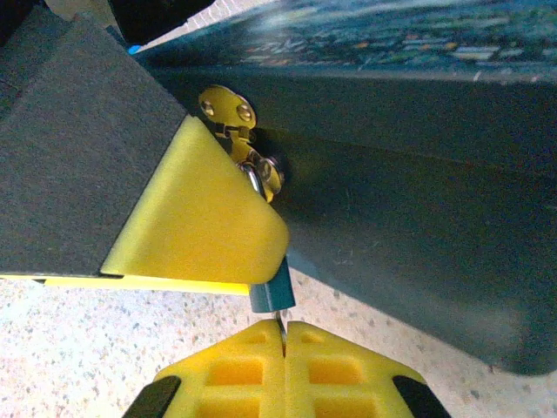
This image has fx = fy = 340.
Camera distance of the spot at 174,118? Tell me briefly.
The spot at 174,118 sits about 2.6 inches away.
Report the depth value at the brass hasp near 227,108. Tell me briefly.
It's 3.4 inches away.
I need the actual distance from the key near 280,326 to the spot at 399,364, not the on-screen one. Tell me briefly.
Roughly 1.2 inches in a straight line.
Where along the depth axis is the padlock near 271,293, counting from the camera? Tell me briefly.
The padlock near 271,293 sits about 3.6 inches away.
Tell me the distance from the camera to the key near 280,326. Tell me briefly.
Close to 3.4 inches.
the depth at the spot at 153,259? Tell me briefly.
It's 2.5 inches away.
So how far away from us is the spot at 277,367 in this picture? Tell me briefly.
2.6 inches or so.
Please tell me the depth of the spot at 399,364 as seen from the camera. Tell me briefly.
The camera is 2.7 inches from the spot at 399,364.
